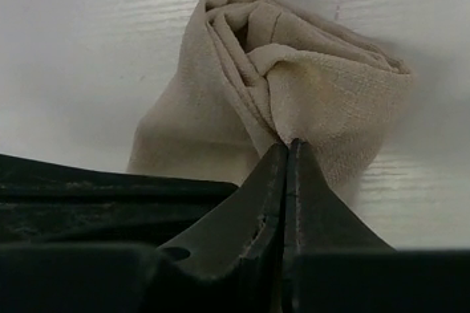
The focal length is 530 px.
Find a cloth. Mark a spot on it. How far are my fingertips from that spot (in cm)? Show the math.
Where the fingertips would meet: at (290, 156), depth ≈ 14.9 cm
Cloth: at (270, 72), depth ≈ 15.6 cm
Forward = object depth - fingertip depth = 15.6 - 14.9 = 0.7 cm
Right of the fingertips ≈ -0.6 cm
Down from the fingertips ≈ -2.4 cm
Straight-line distance = sqrt(forward^2 + right^2 + down^2) = sqrt(0.7^2 + (-0.6)^2 + (-2.4)^2) = 2.6 cm
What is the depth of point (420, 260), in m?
0.034
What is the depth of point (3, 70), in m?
0.241
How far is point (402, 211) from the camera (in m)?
0.193
